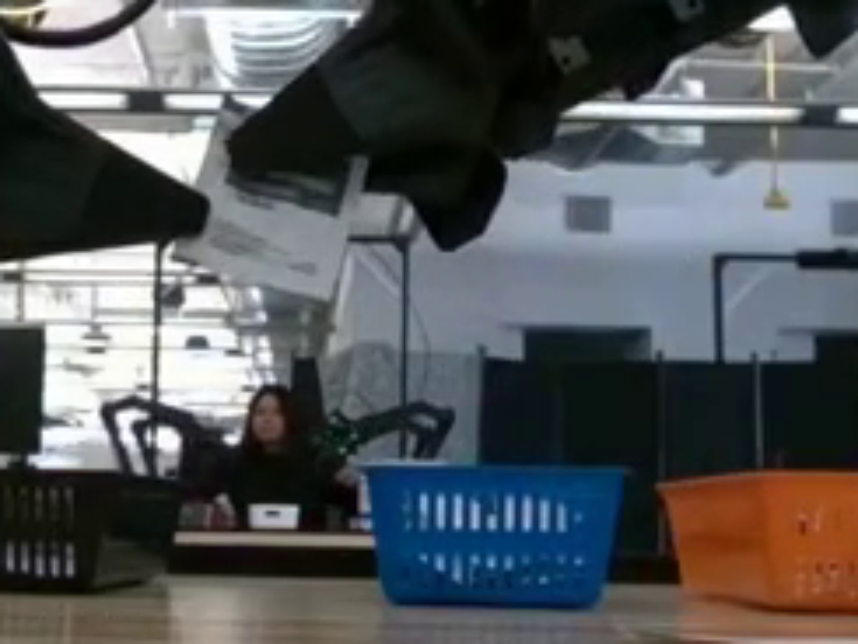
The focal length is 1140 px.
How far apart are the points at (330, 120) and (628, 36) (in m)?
0.096
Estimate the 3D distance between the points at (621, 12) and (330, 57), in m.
0.089
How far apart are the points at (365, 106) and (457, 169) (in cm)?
4.5
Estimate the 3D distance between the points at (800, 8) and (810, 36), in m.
0.010
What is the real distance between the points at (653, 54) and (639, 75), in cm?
1.1
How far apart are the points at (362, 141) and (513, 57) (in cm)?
4.9
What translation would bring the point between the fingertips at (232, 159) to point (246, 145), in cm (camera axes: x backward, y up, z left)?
0.9, 0.2, -0.5
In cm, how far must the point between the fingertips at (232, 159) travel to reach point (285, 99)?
2.4
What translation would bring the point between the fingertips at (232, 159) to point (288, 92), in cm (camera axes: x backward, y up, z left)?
1.0, 1.8, -1.7
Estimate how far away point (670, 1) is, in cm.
34.3
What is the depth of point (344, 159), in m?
0.360
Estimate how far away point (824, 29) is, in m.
0.382
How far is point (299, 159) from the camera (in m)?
0.343
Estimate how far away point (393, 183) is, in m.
0.369
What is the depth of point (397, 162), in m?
0.363
